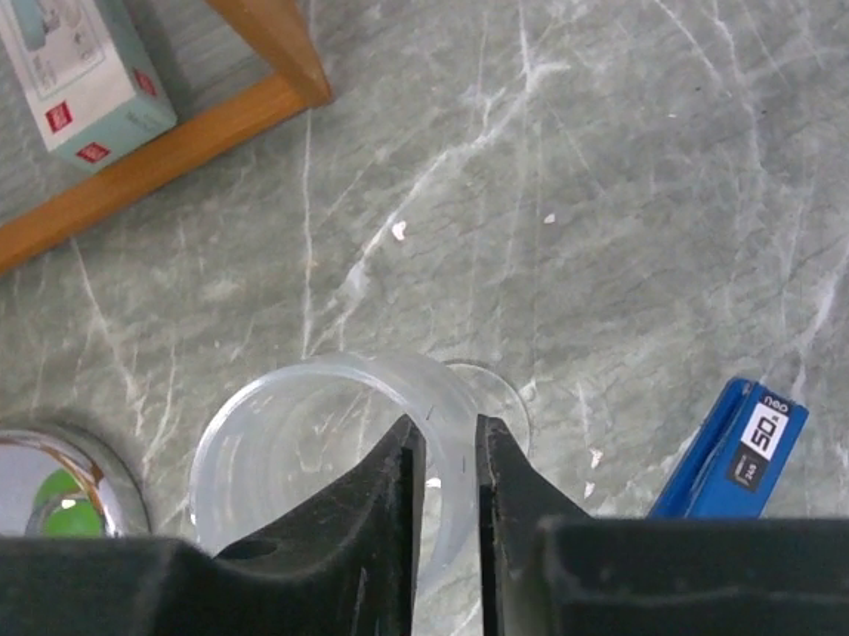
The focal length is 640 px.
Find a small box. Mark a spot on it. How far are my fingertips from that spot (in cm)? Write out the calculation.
Where the fingertips would meet: pixel (452, 432), depth: about 14.9 cm
Small box: pixel (77, 67), depth: about 31.0 cm
Ahead = object depth - fingertip depth = 31.0 - 14.9 = 16.1 cm
Right of the fingertips: about -18.9 cm
Down from the fingertips: about -15.8 cm
Straight-line distance = sqrt(ahead^2 + right^2 + down^2) = sqrt(16.1^2 + (-18.9)^2 + (-15.8)^2) = 29.4 cm
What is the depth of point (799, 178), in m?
0.291
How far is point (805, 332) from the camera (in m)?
0.285
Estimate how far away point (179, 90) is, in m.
0.356
